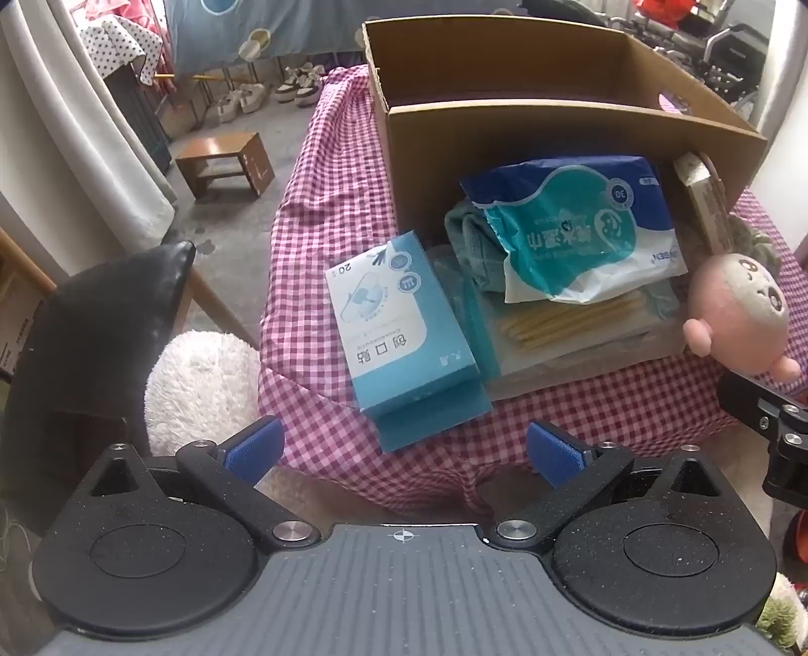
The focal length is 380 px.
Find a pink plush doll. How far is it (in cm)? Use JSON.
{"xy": [725, 335], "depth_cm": 17.8}
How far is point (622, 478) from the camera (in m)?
0.07
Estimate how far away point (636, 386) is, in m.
0.21
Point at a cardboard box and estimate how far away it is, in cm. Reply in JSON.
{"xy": [413, 370], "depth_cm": 20.0}
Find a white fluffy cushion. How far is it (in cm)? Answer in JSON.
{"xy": [203, 381], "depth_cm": 26.0}
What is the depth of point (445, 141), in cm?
20.6
